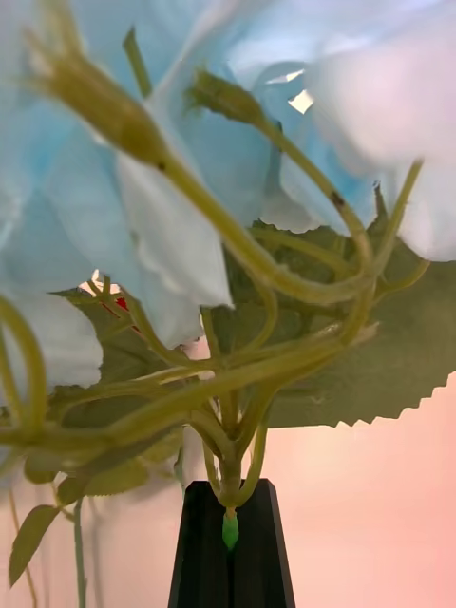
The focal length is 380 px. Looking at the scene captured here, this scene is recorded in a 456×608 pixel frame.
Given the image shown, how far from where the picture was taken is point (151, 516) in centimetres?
30.3

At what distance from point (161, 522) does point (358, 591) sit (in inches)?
5.94

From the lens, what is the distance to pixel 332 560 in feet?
0.832

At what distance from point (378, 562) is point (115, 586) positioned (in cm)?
20.9

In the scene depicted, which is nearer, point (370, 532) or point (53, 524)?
point (370, 532)

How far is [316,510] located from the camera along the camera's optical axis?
0.262 metres

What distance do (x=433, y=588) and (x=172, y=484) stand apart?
18.9cm

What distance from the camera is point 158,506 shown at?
0.303 meters

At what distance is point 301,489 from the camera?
268 millimetres

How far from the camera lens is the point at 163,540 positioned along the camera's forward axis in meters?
0.296

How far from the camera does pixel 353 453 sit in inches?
10.24

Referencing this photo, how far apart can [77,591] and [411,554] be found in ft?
0.887

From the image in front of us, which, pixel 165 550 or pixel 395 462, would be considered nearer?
pixel 395 462

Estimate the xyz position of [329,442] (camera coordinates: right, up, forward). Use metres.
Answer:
(0.076, -0.098, 0.267)

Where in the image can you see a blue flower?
(198, 271)

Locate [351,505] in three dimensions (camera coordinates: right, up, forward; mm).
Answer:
(88, -138, 255)

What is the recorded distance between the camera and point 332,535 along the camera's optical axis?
10.08 inches
